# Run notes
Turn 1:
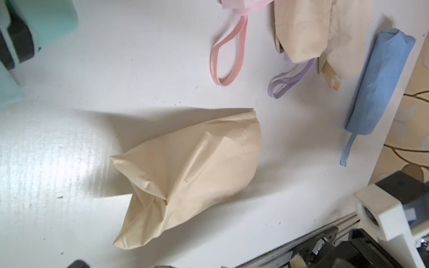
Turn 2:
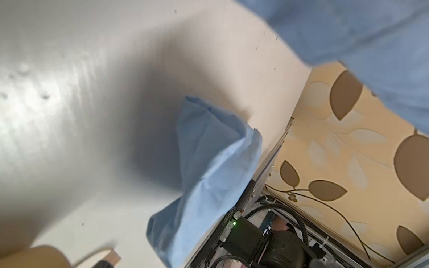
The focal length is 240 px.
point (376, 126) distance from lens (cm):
51.7
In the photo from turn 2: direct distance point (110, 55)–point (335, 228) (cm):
79.1
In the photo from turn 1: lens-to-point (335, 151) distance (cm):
45.2
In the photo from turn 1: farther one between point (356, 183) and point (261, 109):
point (356, 183)
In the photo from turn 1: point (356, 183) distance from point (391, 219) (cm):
46.2
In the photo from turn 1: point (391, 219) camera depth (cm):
19.0
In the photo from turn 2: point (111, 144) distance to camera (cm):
9.7
